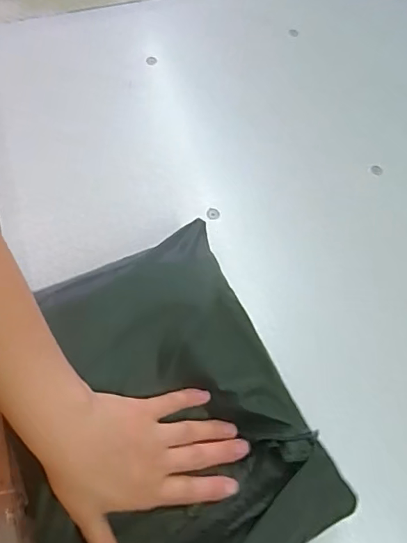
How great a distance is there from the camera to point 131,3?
60.2cm

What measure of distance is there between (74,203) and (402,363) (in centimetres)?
39.4

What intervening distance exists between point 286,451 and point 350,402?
13.5 centimetres

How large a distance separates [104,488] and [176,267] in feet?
0.599

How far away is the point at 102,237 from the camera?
499 millimetres

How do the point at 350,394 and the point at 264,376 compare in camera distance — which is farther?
the point at 350,394

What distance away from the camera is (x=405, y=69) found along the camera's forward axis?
63.5 centimetres

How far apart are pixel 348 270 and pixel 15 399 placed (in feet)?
1.289

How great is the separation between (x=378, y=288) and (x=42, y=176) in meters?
0.410

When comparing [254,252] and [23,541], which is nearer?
[23,541]

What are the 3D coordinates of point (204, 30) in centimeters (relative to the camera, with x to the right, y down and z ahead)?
(0.1, -34.4, 60.3)

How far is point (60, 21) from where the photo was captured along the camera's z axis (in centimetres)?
58.0

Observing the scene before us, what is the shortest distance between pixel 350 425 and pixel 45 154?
0.444 m

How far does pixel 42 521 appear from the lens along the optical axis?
0.373 metres

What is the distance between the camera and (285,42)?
0.621m

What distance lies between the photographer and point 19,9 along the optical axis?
0.576m

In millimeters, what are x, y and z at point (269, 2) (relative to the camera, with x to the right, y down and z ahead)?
(96, -397, 627)

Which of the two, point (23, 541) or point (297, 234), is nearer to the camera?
point (23, 541)

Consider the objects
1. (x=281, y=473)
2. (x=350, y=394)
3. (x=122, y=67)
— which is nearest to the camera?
(x=281, y=473)

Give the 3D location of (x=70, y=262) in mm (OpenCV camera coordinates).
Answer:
(-144, -14, 479)

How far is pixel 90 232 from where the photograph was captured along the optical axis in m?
0.499

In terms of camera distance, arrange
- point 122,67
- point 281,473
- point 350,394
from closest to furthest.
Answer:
1. point 281,473
2. point 350,394
3. point 122,67

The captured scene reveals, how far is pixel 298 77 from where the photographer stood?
0.608 m
